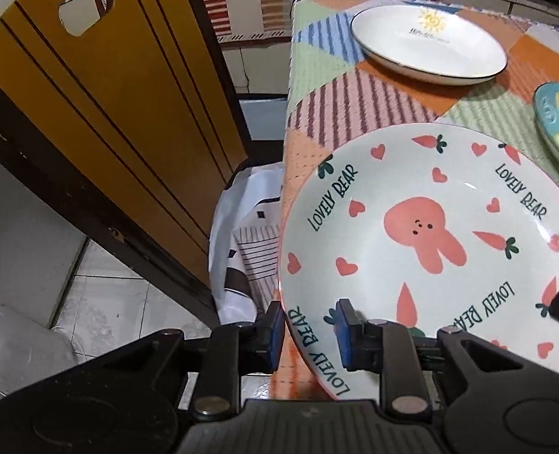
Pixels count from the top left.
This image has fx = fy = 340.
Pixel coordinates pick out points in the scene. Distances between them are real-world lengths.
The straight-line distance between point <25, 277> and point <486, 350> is 150 centimetres.
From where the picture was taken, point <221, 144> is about 59 centimetres away.
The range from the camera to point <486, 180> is 20 centimetres.
